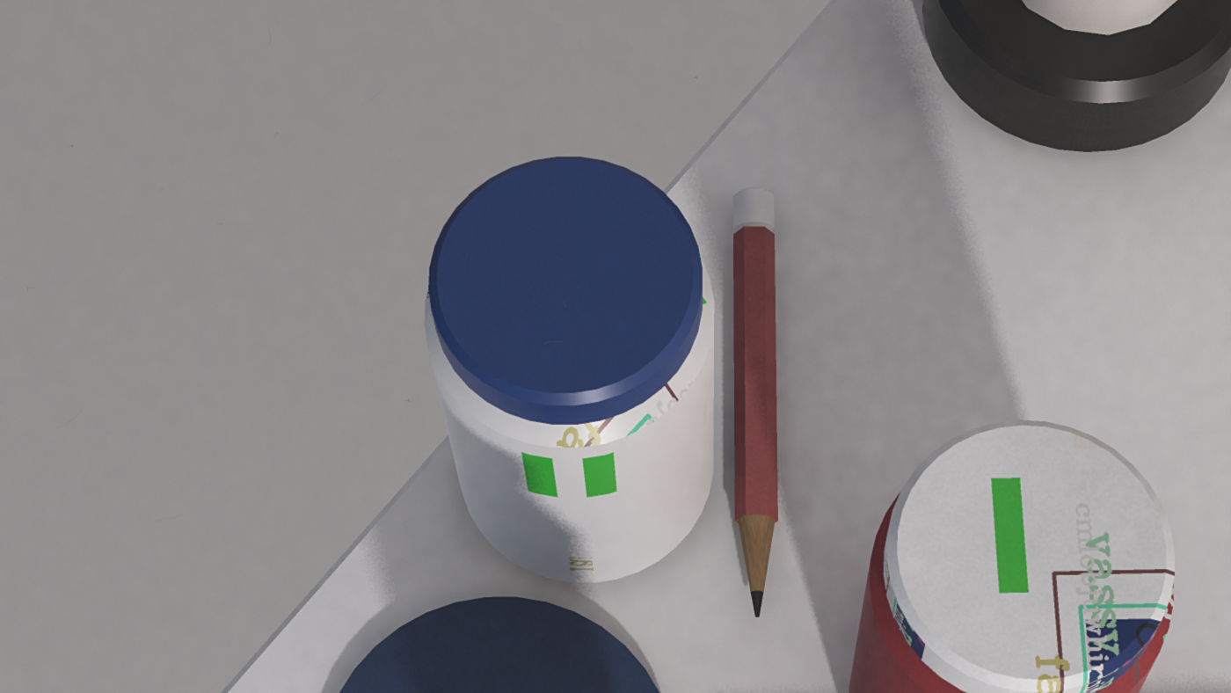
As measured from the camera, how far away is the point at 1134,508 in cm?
55.9

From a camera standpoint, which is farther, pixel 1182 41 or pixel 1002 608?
pixel 1182 41

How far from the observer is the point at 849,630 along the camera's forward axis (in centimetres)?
67.6

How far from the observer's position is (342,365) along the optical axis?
1.669 metres

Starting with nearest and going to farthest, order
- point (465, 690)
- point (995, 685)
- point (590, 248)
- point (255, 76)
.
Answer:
point (995, 685)
point (590, 248)
point (465, 690)
point (255, 76)

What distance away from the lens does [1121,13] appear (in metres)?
0.692

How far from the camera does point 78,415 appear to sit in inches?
65.41

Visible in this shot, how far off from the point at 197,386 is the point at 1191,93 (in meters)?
1.044

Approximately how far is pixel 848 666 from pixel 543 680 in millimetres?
75

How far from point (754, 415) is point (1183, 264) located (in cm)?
12.2

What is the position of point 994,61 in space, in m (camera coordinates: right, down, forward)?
(0.097, -0.073, 0.701)

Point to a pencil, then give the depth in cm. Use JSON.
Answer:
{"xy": [754, 382], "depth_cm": 69.2}

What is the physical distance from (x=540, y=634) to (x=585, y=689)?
1.8 centimetres

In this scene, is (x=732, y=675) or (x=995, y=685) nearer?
(x=995, y=685)

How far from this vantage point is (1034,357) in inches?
27.69

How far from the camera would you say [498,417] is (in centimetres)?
59.3

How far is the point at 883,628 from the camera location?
570mm

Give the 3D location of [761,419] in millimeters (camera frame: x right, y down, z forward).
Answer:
(37, 18, 688)
